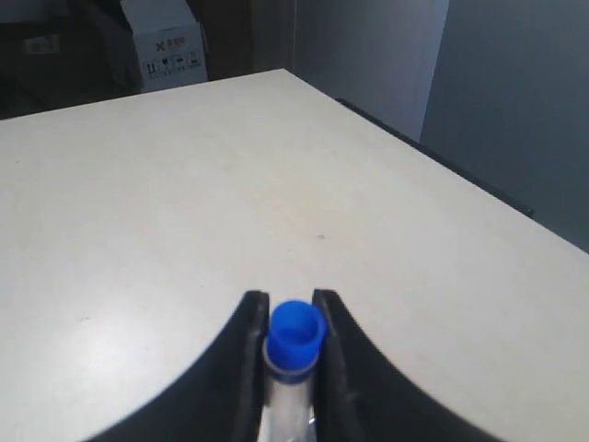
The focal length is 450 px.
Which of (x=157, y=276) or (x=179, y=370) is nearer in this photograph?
(x=179, y=370)

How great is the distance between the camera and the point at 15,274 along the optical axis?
1.222 feet

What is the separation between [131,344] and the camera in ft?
1.054

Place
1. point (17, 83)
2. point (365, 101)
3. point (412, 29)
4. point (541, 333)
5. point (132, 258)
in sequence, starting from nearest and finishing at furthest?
point (541, 333)
point (132, 258)
point (412, 29)
point (365, 101)
point (17, 83)

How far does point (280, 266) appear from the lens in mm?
390

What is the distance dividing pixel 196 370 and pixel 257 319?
0.021 meters

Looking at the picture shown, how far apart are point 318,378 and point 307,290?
0.884 feet

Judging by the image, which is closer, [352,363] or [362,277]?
[352,363]

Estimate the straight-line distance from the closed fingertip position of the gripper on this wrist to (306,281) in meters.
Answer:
0.258

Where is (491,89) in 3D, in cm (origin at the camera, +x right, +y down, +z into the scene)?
(35.3, -20.0, 81.4)

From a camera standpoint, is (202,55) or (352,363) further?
(202,55)

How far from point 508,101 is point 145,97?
60.0cm

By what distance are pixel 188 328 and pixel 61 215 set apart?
0.195 m

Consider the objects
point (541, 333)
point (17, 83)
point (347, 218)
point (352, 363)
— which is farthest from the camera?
point (17, 83)

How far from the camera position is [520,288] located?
376 millimetres

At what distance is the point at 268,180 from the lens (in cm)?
49.9

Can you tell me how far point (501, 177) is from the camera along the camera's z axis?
2.794ft

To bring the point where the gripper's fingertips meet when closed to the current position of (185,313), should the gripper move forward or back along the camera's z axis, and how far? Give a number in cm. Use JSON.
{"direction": "forward", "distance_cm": 22.5}

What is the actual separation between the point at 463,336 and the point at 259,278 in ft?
0.531

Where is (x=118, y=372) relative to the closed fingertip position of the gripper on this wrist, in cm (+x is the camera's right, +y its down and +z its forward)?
(-11.6, 8.1, 18.3)

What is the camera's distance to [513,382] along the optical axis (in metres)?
0.306

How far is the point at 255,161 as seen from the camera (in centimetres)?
53.1

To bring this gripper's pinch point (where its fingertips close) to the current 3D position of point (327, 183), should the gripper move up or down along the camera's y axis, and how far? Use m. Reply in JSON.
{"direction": "up", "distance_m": 0.052}

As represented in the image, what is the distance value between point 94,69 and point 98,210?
1315 mm

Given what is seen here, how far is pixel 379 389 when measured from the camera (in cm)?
7.4

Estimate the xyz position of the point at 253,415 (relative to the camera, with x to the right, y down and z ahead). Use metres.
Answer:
(-0.007, 0.037, 0.079)

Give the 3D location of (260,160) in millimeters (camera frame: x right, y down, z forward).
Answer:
(-38, -49, 533)
